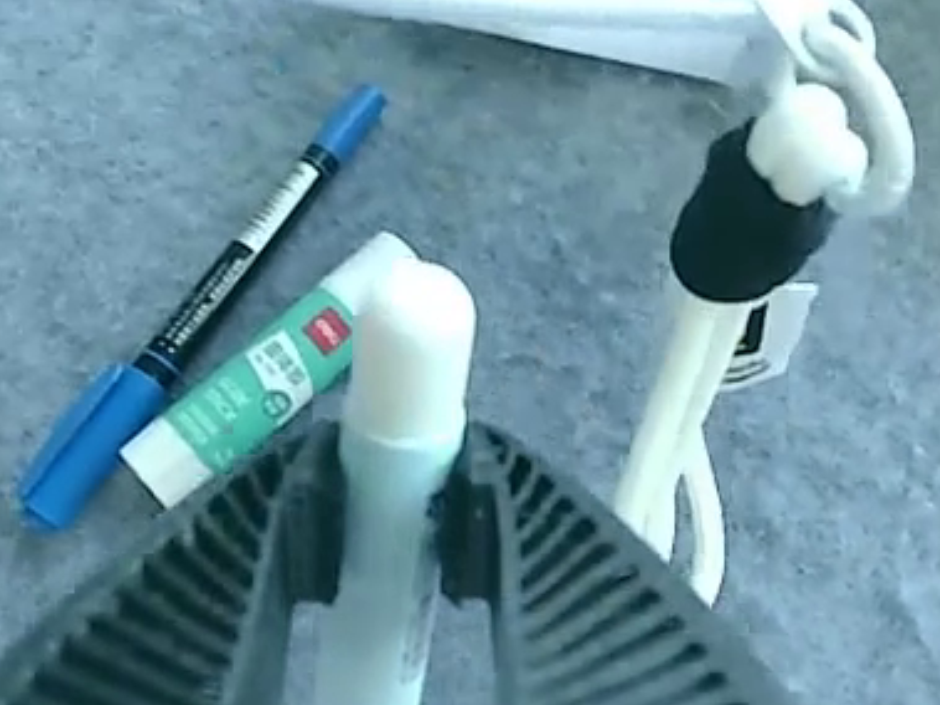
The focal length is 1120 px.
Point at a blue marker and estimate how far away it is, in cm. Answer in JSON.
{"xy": [88, 440], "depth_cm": 26.3}
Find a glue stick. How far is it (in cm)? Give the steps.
Pixel: (251, 395)
Edges: (255, 340), (306, 401)
Span in the image = √((306 − 255)² + (401 − 340)²) = 80 px
Real span ≈ 1.9 cm
Distance from the camera = focal length × real span / span in the image = 1120 × 1.9 / 80 = 26.6 cm
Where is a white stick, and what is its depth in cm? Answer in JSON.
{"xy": [400, 440], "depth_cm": 11.6}
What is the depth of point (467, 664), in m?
0.243
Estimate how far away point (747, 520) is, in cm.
25.7
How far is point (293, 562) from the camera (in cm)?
11.2
